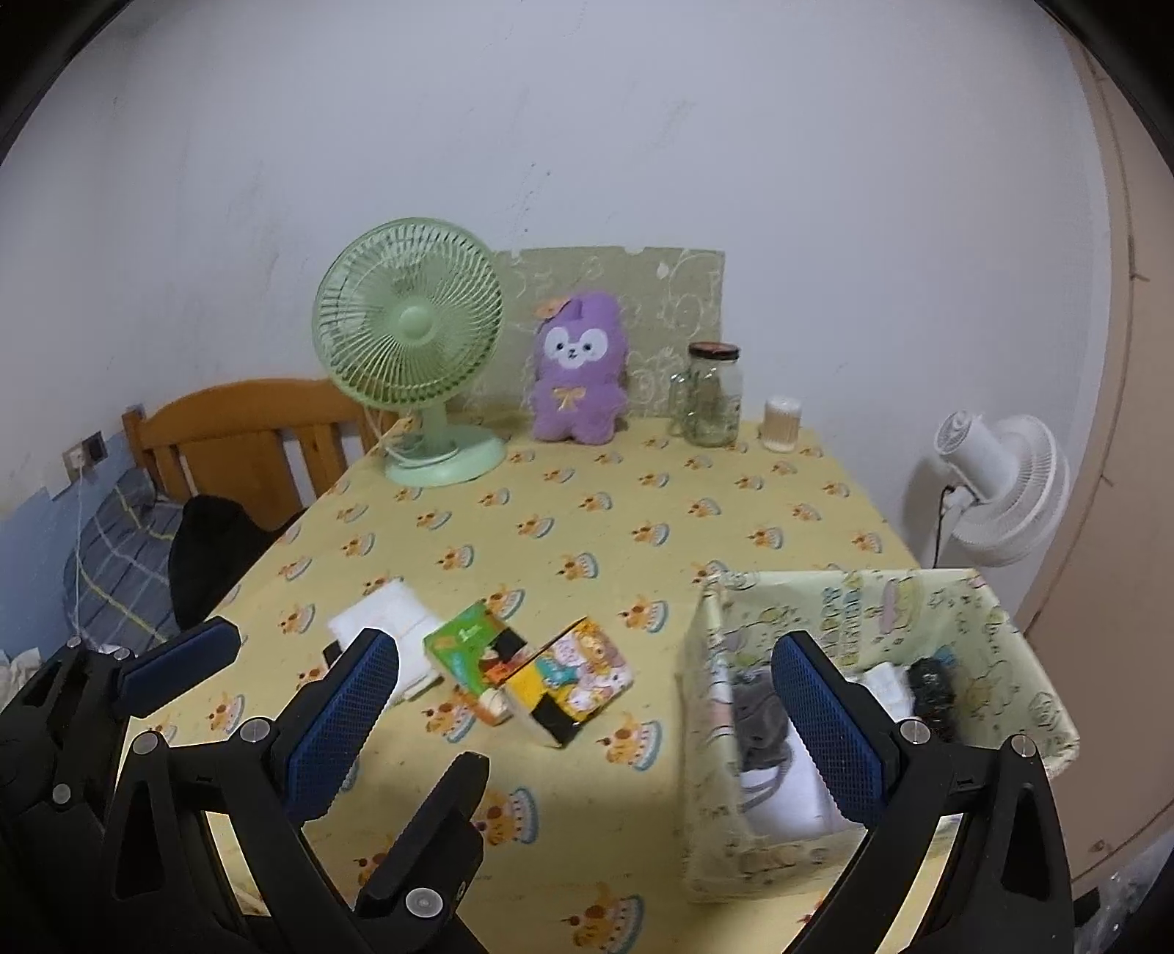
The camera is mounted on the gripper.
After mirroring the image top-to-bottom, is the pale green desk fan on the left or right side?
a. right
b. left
b
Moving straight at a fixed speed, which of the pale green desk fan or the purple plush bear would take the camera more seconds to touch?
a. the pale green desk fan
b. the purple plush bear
b
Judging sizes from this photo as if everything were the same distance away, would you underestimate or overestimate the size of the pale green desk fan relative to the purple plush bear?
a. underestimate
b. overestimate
b
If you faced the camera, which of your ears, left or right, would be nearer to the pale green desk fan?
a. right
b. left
a
